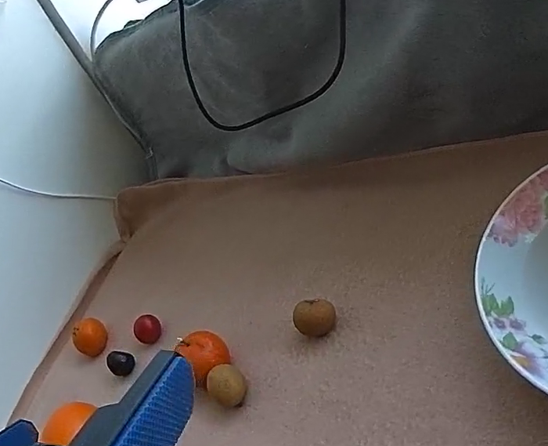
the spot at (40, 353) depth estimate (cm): 48.1
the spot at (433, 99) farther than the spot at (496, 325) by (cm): 10.4
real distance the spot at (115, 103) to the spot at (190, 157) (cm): 11.2
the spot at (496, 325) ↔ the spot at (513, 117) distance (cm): 16.4
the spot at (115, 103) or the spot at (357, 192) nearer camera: spot at (357, 192)
